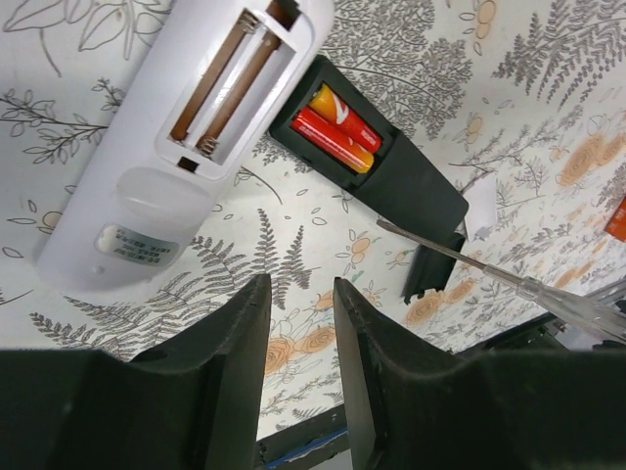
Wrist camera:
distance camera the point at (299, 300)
The camera is 234 millimetres from the point at (299, 300).
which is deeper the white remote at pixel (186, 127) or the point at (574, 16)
I'd go with the point at (574, 16).
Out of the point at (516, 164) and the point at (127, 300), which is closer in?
It looks like the point at (127, 300) is nearer.
